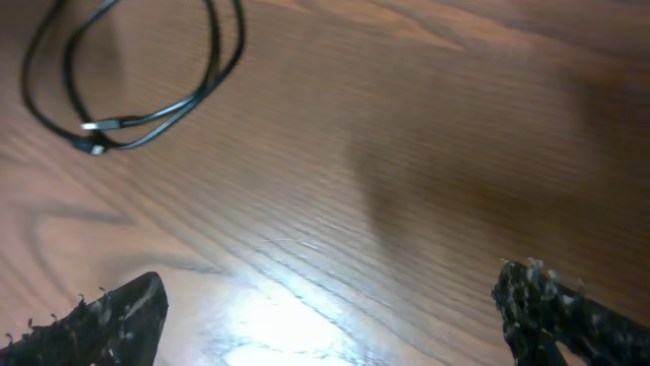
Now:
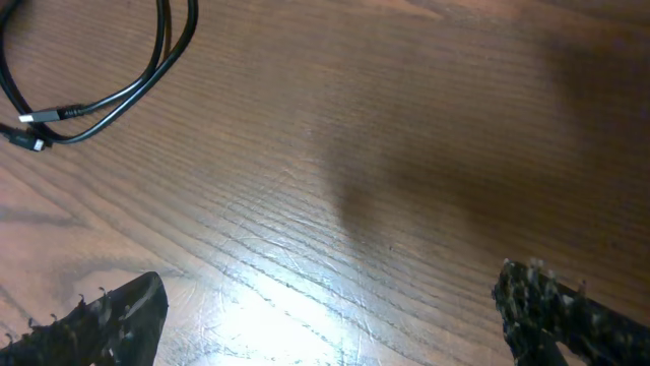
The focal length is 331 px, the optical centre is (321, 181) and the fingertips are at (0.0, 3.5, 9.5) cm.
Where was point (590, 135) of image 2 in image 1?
[600, 158]
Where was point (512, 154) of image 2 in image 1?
[527, 172]
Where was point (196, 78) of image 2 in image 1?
[242, 96]
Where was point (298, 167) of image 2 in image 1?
[332, 178]
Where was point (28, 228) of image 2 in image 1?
[82, 223]
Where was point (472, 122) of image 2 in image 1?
[491, 143]
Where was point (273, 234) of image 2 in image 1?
[307, 237]
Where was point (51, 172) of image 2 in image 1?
[105, 175]
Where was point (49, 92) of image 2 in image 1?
[109, 104]
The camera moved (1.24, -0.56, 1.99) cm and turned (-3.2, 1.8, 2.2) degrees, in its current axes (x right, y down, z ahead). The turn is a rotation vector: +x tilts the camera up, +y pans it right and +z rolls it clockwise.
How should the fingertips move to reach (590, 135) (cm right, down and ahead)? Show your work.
In image 1: (600, 158)
Lens distortion: small
Without the rotation = (600, 158) rotated by (3.2, -1.8, -2.2) degrees = (583, 130)
Disparity in x = 583 - 590 = -7 px, too small to triangulate
Depth by eye ≈ 15.1 cm
Right of the camera = (x - centre x) × depth / focal length = (590 - 321) × 15.1 / 331 = 12.3 cm
Down from the camera = (y - centre y) × depth / focal length = (135 - 181) × 15.1 / 331 = -2.1 cm
From the fingertips = (right, down, depth) - fingertips = (12.3, -2.1, 15.1) - (0.0, 3.5, 9.5) = (12.3, -5.6, 5.6) cm
Would closing now pinch that exact spot? no
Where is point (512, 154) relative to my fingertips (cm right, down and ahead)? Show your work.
In image 1: (527, 172)
Lens distortion: small
Without the rotation = (527, 172) rotated by (3.2, -1.8, -2.2) degrees = (513, 146)
Disparity in y = 146 - 154 = -8 px, too small to triangulate
Depth by eye ≈ 15.8 cm
Right of the camera = (x - centre x) × depth / focal length = (512 - 321) × 15.8 / 331 = 9.1 cm
Down from the camera = (y - centre y) × depth / focal length = (154 - 181) × 15.8 / 331 = -1.3 cm
From the fingertips = (right, down, depth) - fingertips = (9.1, -1.3, 15.8) - (0.0, 3.5, 9.5) = (9.1, -4.8, 6.3) cm
Would closing now pinch that exact spot? no
